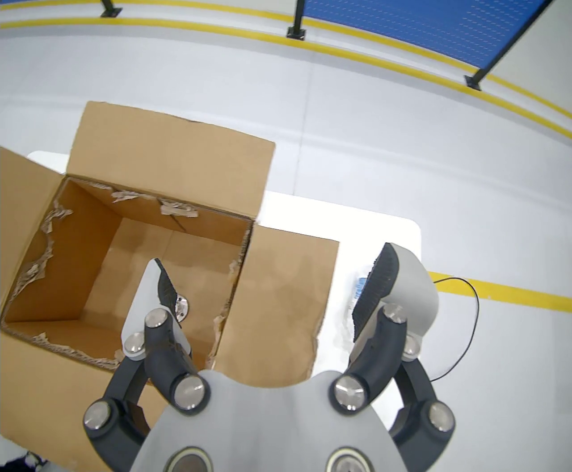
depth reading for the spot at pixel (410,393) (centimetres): 7.6
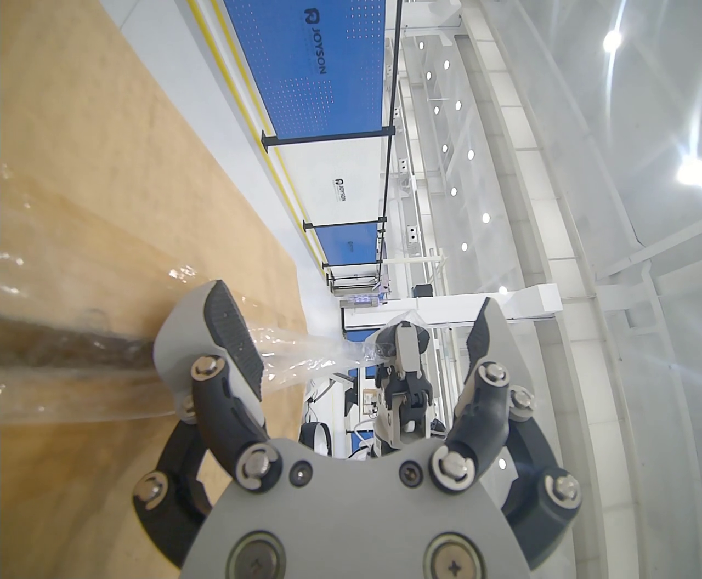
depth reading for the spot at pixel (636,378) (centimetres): 369.4
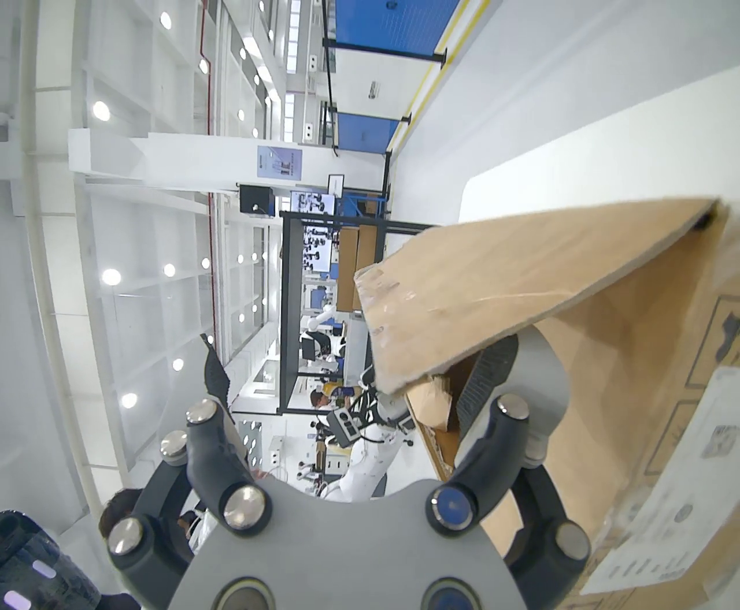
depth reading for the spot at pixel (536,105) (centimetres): 117.7
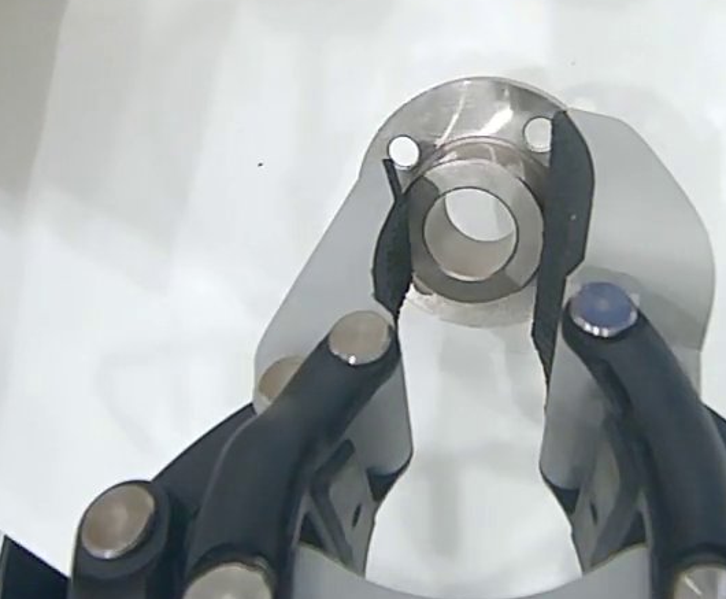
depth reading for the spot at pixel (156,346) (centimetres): 25.9
